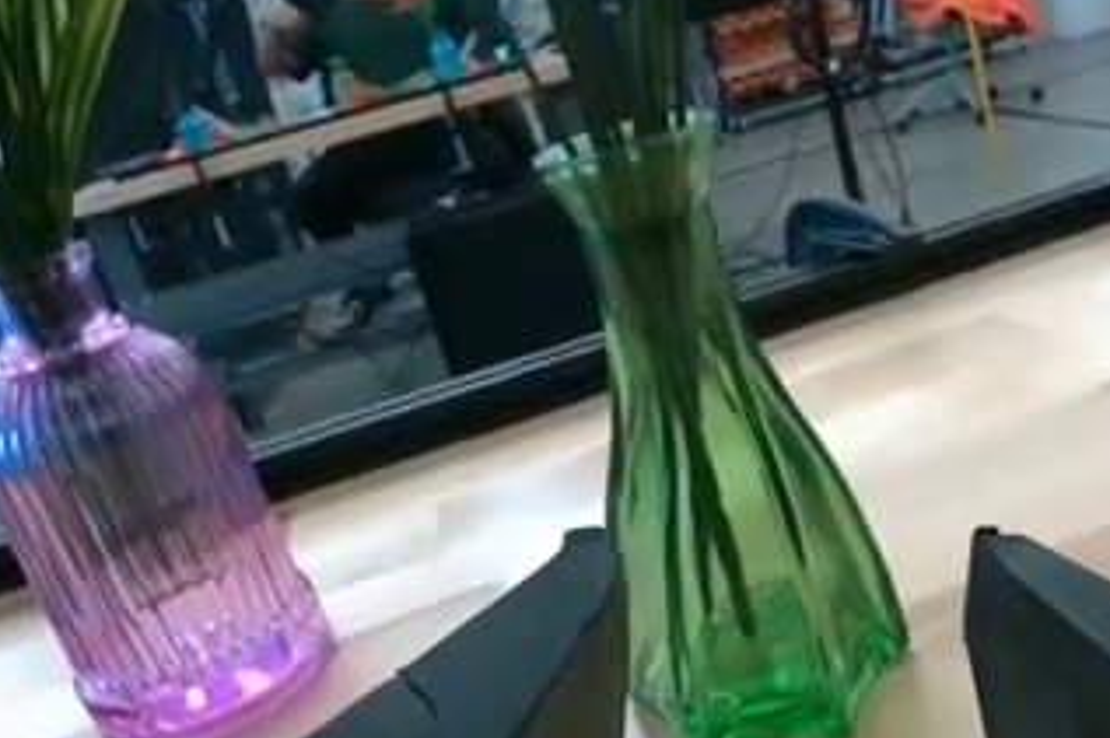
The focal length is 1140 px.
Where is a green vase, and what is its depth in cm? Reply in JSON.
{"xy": [765, 603], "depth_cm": 23.6}
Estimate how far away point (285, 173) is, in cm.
302.1
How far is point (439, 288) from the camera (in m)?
2.573
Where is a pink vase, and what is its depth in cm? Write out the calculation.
Location: (110, 459)
Edge pixels: (25, 277), (238, 729)
Apparent span = √((238 − 25)² + (729 − 277)²) = 500 px
Real span ≈ 12.5 cm
Depth = focal length × real span / apparent span = 1140 × 12.5 / 500 = 28.5 cm
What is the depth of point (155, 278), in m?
2.898
